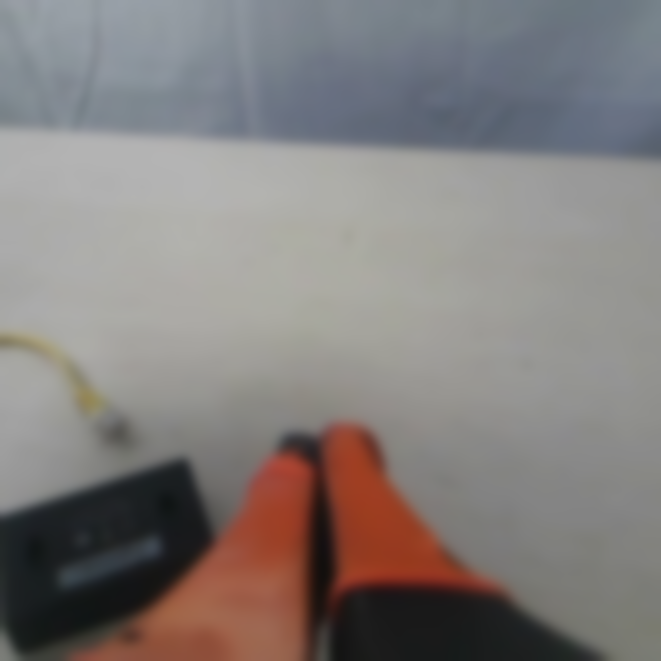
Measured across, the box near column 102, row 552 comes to 6cm.
